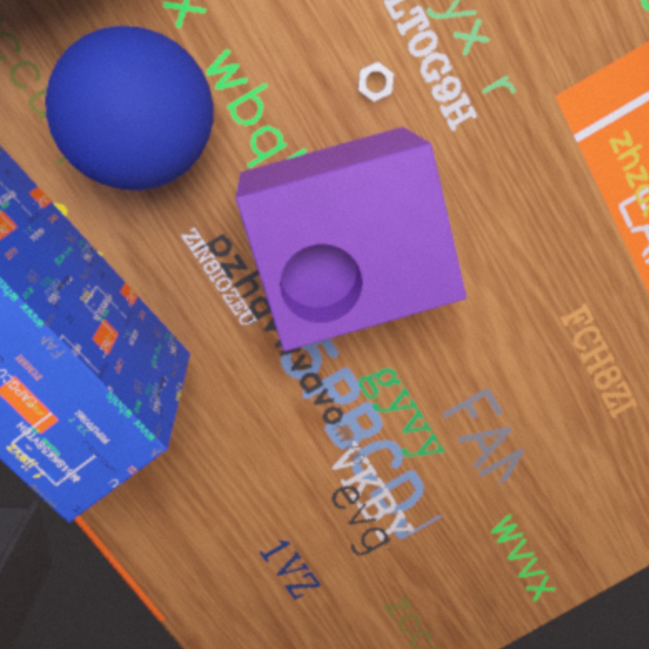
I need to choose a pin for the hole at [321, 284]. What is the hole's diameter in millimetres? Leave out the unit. 29
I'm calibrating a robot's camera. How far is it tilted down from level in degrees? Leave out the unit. 69
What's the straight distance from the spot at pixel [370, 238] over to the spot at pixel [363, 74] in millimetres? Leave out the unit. 72
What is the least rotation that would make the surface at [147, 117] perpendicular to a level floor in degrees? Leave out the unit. 70
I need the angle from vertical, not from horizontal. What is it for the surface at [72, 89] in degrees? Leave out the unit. 53
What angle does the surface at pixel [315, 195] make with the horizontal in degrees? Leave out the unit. 0
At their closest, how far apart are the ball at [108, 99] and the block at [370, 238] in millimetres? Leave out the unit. 17
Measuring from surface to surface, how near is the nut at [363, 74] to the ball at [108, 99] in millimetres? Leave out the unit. 58
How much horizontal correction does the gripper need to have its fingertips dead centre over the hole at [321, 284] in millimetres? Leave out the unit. 8
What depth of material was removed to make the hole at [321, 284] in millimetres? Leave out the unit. 17
